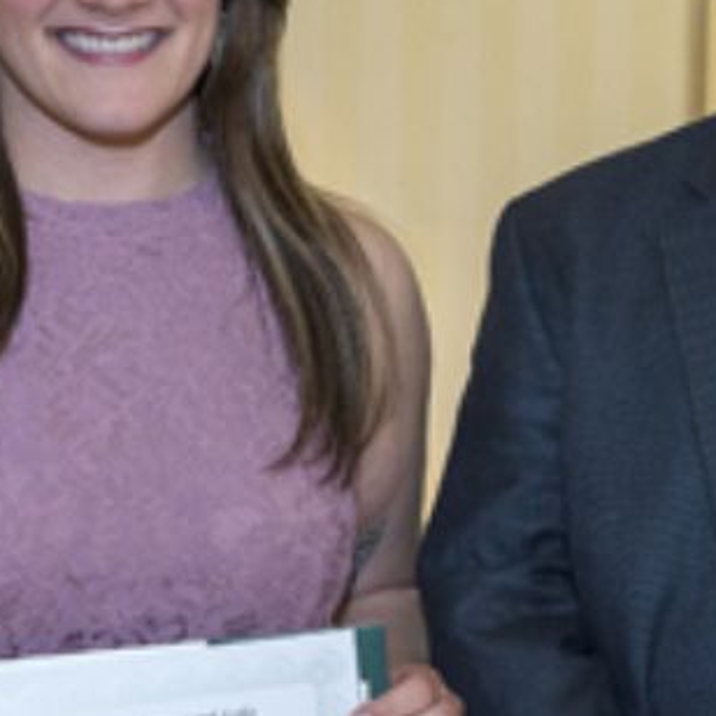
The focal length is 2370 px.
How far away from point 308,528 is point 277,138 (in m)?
0.35

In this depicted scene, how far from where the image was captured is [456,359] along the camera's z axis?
4.60 meters

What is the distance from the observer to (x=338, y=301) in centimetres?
199

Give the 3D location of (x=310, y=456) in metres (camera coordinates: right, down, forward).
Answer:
(-0.04, 0.08, 1.95)

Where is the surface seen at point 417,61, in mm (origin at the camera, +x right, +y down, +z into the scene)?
(114, -561, 4539)

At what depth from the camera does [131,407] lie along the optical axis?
6.28 feet

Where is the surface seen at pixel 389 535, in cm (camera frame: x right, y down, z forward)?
(3, 16, 210)

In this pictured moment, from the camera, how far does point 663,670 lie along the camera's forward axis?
188cm

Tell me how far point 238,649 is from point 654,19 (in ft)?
9.86

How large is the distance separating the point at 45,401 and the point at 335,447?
0.24 meters

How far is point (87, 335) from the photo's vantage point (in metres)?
1.94

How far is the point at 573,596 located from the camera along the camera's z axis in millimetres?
1960

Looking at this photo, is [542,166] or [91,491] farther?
[542,166]

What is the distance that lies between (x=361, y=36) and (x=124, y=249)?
2.61m

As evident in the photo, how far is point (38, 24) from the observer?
1.90 meters

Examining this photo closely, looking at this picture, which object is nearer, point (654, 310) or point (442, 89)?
point (654, 310)

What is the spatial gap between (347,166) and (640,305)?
2.64 meters

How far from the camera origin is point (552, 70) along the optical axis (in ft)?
15.0

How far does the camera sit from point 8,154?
199 cm

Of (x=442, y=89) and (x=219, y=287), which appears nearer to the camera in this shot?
(x=219, y=287)

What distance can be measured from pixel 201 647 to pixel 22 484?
0.76 ft
